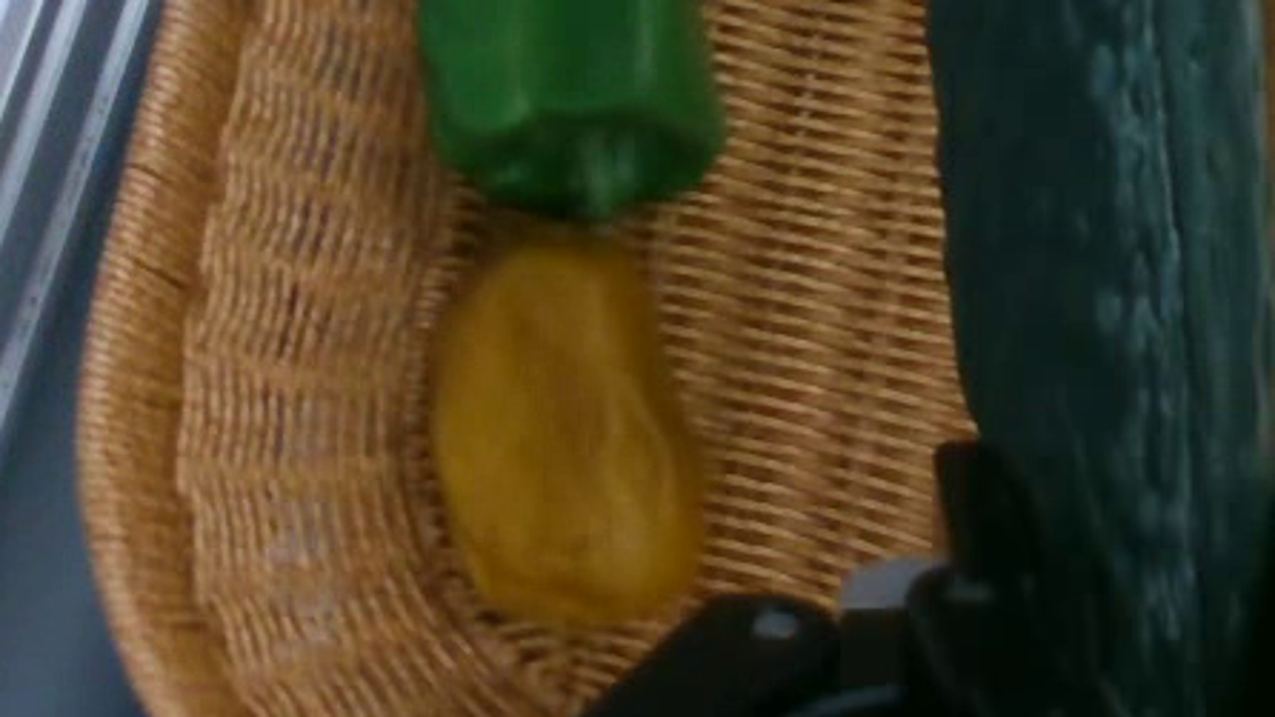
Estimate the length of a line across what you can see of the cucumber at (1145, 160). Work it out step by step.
True size: about 3.0 cm
Edge pixels: (941, 182), (1265, 148)
Apparent size = sqrt((1265 - 941)^2 + (182 - 148)^2) = 326 px
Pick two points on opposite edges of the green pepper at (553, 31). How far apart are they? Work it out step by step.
True size: about 6.4 cm
Edge pixels: (420, 49), (698, 12)
Apparent size = sqrt((698 - 420)^2 + (49 - 12)^2) = 280 px
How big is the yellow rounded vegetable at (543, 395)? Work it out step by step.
True size: about 8.5 cm
Edge pixels: (499, 258), (617, 619)
Apparent size = sqrt((617 - 499)^2 + (619 - 258)^2) = 380 px
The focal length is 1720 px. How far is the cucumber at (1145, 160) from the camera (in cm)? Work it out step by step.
Depth = focal length * true size / apparent size = 1720 * 3.0 / 326 = 15.8 cm
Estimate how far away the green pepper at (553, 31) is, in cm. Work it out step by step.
Depth = focal length * true size / apparent size = 1720 * 6.4 / 280 = 39.3 cm
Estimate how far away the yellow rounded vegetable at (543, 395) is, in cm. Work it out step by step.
Depth = focal length * true size / apparent size = 1720 * 8.5 / 380 = 38.5 cm
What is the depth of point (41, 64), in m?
0.604
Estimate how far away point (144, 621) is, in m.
0.371
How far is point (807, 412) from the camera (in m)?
0.424
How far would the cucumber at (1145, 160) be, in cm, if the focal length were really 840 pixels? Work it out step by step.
Depth = focal length * true size / apparent size = 840 * 3.0 / 326 = 7.7 cm
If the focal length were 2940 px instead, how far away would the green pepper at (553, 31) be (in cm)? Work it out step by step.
Depth = focal length * true size / apparent size = 2940 * 6.4 / 280 = 67.2 cm
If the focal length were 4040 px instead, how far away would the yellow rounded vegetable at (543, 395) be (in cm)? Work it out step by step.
Depth = focal length * true size / apparent size = 4040 * 8.5 / 380 = 90.4 cm
